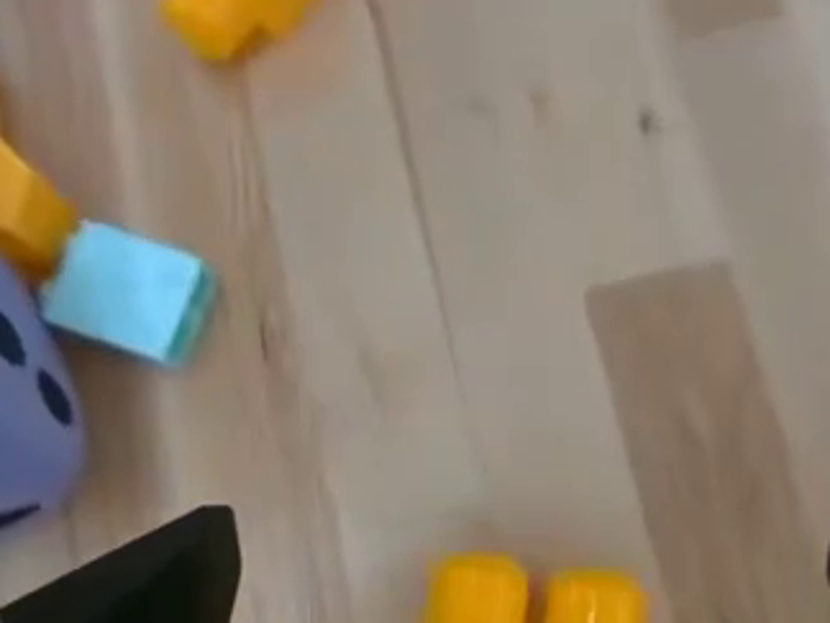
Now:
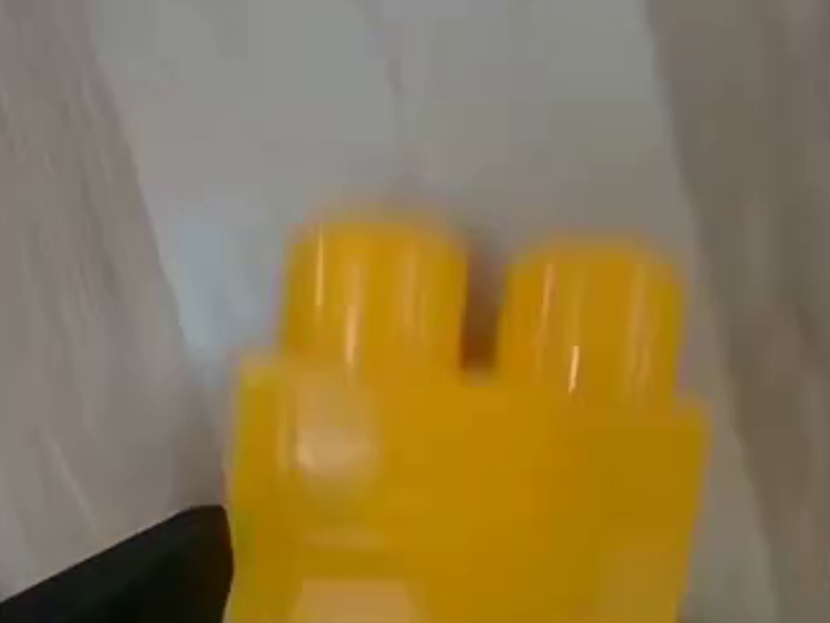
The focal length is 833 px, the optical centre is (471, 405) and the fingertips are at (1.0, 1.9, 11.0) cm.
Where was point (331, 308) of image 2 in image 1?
[454, 608]
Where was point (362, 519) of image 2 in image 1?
out of view
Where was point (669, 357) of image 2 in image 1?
out of view
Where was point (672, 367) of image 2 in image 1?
out of view
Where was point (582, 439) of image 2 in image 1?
out of view
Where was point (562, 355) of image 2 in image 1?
out of view
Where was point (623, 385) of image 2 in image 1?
out of view
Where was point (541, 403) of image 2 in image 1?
out of view
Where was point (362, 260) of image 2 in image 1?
[473, 583]
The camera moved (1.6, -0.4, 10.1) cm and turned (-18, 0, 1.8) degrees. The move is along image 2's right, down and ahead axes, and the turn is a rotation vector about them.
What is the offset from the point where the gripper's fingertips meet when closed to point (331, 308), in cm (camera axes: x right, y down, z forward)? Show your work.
In image 1: (454, 608)
Lens distortion: small
Without the rotation = (454, 608) rotated by (18, 0, -1.8) degrees = (457, 343)
Parallax in x = 457 - 331 = 126 px
Pixels from centre = 457 - 471 = -14 px
Depth = (focal length × move right - pixels from centre × move ahead) / parallax = (833 × 1.6 - (-14) × 10.1) / 126 = (1332.8 - (-141.4)) / 126 = 1474.2 / 126 = 11.7 cm
Right of the camera = (x - centre x) × depth / focal length = (331 - 471) × 11.7 / 833 = -2.0 cm
Down from the camera = (y - centre y) × depth / focal length = (308 - 405) × 11.7 / 833 = -1.4 cm
From the fingertips = (right, down, depth) - fingertips = (-2.0, -1.4, 11.7) - (1.0, 1.9, 11.0) = (-3.0, -3.3, 0.7) cm
If I closed now, would that point be between the fingertips? no
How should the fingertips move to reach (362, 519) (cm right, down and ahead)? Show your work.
In image 1: out of view, so can't triangulate
Depth ≈ 10.9 cm
Right of the camera = (x - centre x) × depth / focal length = (362 - 471) × 10.9 / 833 = -1.4 cm
Down from the camera = (y - centre y) × depth / focal length = (519 - 405) × 10.9 / 833 = 1.5 cm
From the fingertips = (right, down, depth) - fingertips = (-1.4, 1.5, 10.9) - (1.0, 1.9, 11.0) = (-2.4, -0.4, -0.1) cm
If I closed now, would that point be between the fingertips? maybe
